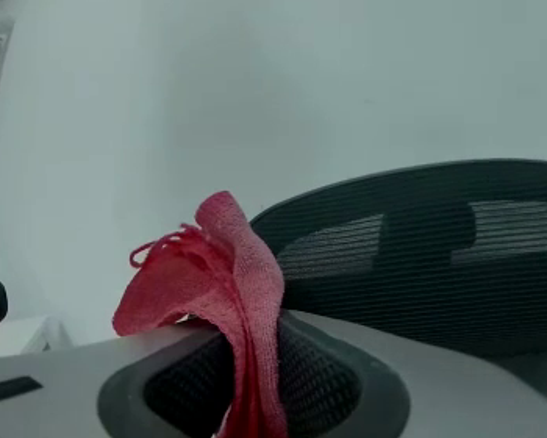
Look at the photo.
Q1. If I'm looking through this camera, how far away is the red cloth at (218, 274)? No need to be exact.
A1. 10 cm

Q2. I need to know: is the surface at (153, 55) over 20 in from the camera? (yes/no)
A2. No

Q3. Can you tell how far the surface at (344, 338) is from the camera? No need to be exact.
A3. 8 cm

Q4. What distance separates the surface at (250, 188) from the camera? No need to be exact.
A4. 30 cm

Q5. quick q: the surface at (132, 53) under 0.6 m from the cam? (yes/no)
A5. Yes

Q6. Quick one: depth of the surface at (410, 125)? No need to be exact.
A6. 22 cm

